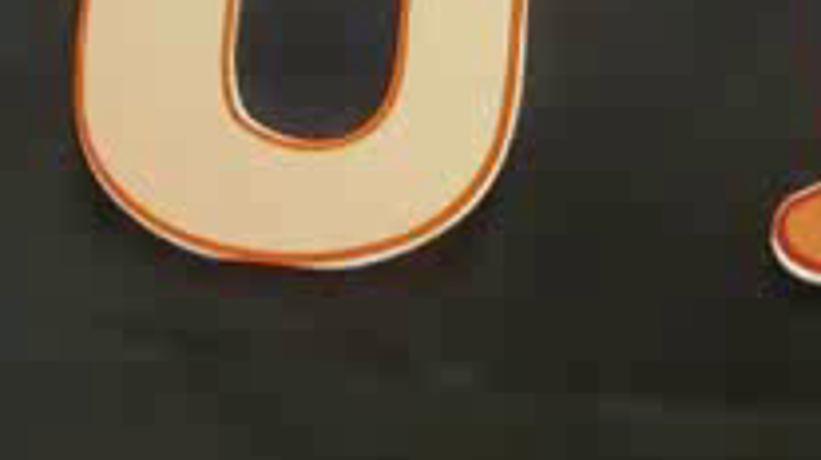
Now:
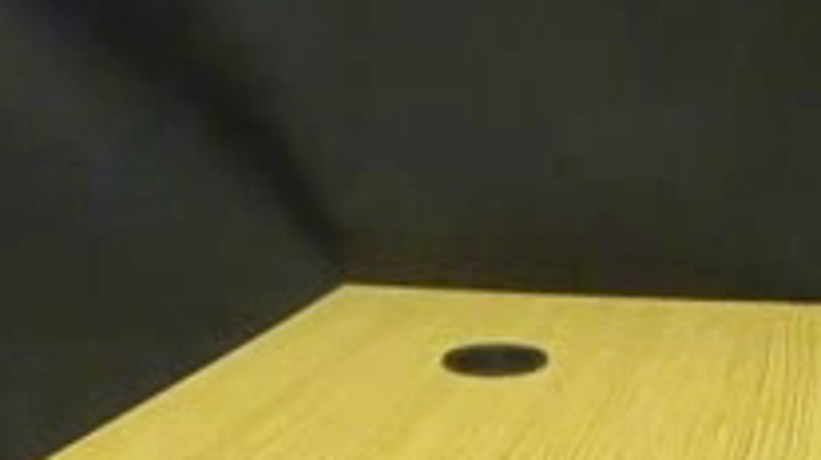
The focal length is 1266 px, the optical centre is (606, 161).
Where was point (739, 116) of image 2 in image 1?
out of view
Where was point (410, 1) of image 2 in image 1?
out of view
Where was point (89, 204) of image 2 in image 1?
out of view
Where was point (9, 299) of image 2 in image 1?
out of view
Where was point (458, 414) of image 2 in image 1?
out of view
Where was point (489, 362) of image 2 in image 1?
out of view
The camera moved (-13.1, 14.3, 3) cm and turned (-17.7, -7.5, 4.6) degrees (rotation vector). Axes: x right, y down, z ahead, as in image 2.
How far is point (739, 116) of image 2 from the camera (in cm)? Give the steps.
Same point in image 1: out of view, so can't triangulate
Depth ≈ 70.8 cm
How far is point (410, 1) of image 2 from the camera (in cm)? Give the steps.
Same point in image 1: out of view, so can't triangulate
Depth ≈ 71.4 cm
